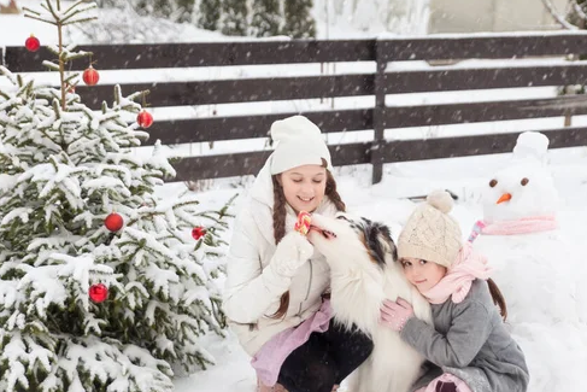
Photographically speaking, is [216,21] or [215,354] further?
[216,21]

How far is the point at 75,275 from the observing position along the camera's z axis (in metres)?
2.92

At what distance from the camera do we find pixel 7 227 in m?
3.12

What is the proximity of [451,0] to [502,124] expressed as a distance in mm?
5459

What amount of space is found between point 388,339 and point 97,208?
1452 mm

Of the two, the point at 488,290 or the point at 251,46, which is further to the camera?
the point at 251,46

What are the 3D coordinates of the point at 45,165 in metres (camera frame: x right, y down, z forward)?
(-1.06, -0.13, 3.09)

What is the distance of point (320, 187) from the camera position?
9.60ft

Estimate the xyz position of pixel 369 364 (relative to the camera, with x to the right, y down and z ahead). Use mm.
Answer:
(308, 684, 2887)

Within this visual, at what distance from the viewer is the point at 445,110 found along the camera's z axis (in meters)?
7.29

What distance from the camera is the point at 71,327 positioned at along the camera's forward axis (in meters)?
3.24

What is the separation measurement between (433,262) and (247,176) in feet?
15.9

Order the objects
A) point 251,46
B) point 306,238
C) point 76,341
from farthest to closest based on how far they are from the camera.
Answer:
point 251,46 → point 76,341 → point 306,238

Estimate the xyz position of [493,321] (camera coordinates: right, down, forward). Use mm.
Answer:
(777, 487, 2753)

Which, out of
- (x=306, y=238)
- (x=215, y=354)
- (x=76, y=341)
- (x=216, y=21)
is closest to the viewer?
(x=306, y=238)

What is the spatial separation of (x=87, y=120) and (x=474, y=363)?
1.97 meters

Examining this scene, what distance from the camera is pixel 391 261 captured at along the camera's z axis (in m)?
2.78

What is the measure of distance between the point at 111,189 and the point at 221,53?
3436mm

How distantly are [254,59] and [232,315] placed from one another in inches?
158

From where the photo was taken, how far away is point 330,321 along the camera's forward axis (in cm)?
304

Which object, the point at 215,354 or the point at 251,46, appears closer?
the point at 215,354

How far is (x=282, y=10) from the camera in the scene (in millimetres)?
17221

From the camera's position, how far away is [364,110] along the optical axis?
703 centimetres
